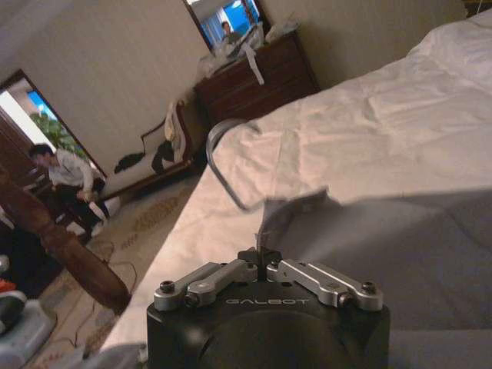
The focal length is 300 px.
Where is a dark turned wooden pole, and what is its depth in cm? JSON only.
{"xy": [26, 211], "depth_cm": 82.4}
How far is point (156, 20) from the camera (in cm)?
339.1
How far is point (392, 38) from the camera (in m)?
3.11
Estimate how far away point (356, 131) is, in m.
1.01
